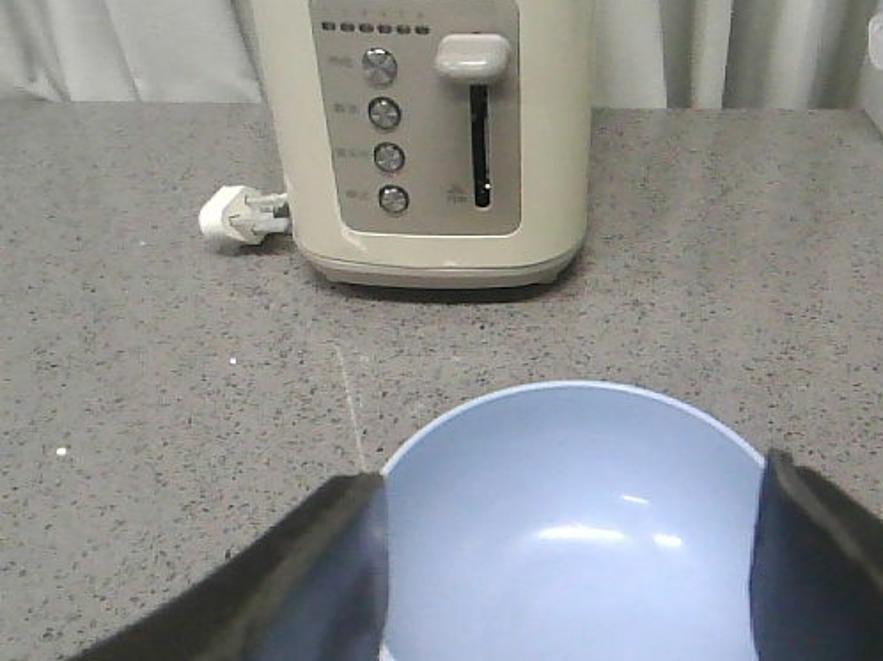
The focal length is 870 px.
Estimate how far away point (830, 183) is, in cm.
55.6
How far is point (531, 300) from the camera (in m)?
0.446
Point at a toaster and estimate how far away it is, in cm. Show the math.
Location: (428, 62)
Opposite edges: (272, 112), (589, 112)
Size in pixels = 589 - 272 = 317 px
Physical size ≈ 14.1 cm
Distance from the camera = focal length · physical size / size in pixels = 870 · 14.1 / 317 = 38.7 cm
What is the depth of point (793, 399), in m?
0.390
